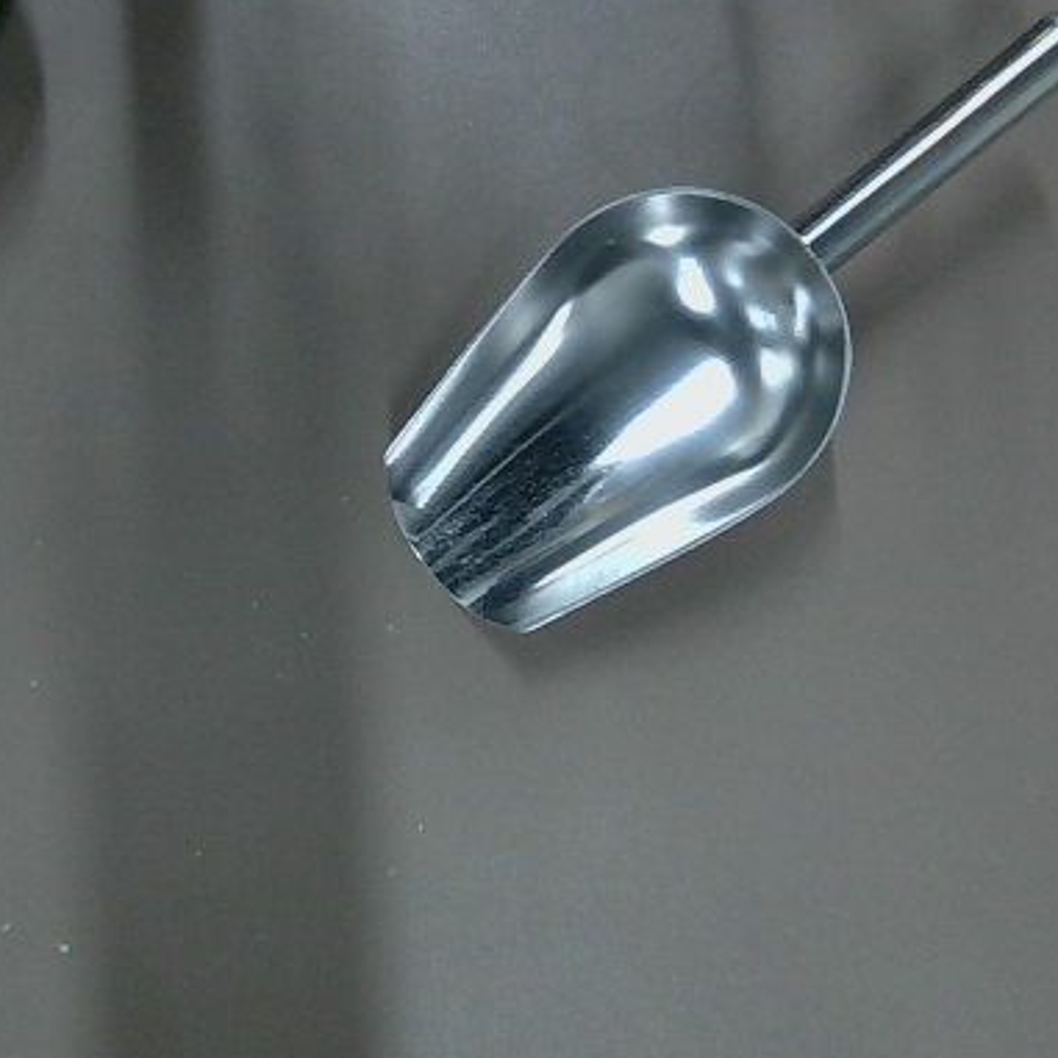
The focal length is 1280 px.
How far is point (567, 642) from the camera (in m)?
0.404
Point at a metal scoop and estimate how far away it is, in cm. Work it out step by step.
Position in the image: (651, 390)
Edge pixels: (636, 196), (846, 382)
Size in pixels = √((846 - 636)² + (382 - 196)²) = 281 px
Physical size ≈ 8.1 cm
Depth = focal length · physical size / size in pixels = 1280 · 8.1 / 281 = 36.9 cm
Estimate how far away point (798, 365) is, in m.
0.374
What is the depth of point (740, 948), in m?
0.396
